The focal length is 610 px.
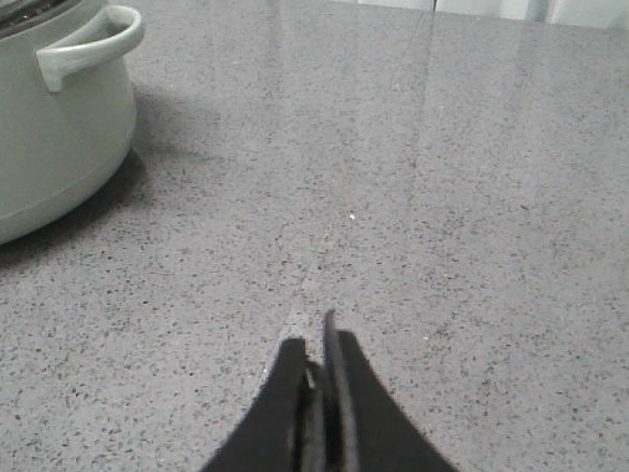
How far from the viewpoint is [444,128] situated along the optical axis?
50.4 centimetres

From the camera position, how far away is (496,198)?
430 mm

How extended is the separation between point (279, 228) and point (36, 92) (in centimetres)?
16.3

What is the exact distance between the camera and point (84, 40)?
1.133 ft

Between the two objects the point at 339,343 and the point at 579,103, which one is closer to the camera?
the point at 339,343

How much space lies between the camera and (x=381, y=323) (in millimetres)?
340

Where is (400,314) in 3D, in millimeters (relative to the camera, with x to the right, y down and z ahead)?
(48, 44, 345)

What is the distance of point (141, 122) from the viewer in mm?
505

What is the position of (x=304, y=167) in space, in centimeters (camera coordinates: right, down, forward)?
(-0.7, -5.1, 45.8)

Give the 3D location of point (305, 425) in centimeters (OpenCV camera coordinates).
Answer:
(-0.1, 2.6, 8.6)

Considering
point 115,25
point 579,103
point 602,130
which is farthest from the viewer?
point 579,103

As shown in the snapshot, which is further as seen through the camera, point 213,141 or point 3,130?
point 213,141

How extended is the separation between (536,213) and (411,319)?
5.35 inches

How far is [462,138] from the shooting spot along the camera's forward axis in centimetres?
49.2

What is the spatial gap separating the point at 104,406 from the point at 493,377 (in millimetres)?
192

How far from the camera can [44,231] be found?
1.302 feet

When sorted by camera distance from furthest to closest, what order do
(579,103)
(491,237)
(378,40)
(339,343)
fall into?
1. (378,40)
2. (579,103)
3. (491,237)
4. (339,343)

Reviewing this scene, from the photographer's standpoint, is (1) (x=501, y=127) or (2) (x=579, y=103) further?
(2) (x=579, y=103)

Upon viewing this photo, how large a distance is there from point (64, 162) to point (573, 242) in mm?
319

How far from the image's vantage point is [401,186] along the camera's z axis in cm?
44.1

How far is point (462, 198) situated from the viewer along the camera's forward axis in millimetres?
430

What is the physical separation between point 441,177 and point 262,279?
16.5 centimetres

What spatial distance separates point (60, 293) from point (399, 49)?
423 mm
